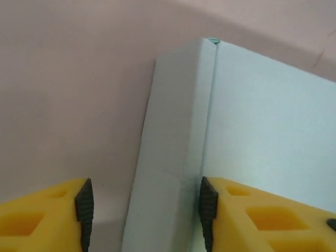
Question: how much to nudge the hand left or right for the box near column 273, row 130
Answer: 2.0 inches to the right

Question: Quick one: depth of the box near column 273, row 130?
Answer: 4.5 inches

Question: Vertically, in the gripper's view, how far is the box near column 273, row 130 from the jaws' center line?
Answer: 0.3 inches up

